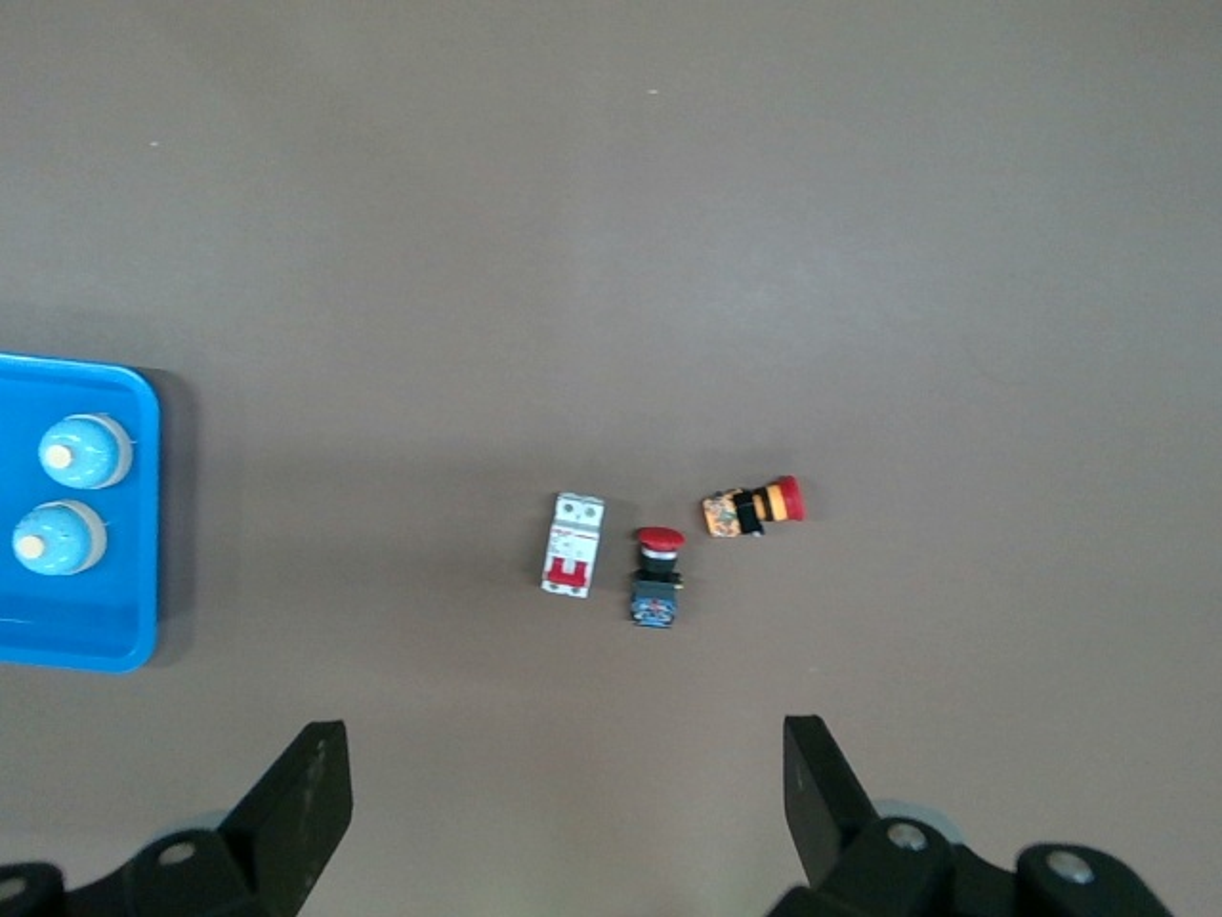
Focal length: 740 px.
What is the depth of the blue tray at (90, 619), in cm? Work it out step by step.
Physical span ≈ 25.9 cm
Edges: (80, 363), (80, 667)
Span in pixels = 667 - 363 = 304 px
Depth = focal length · physical span / span in pixels = 740 · 25.9 / 304 = 63.0 cm
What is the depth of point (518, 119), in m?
0.584
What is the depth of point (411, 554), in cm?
63.3
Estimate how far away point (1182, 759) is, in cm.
63.3
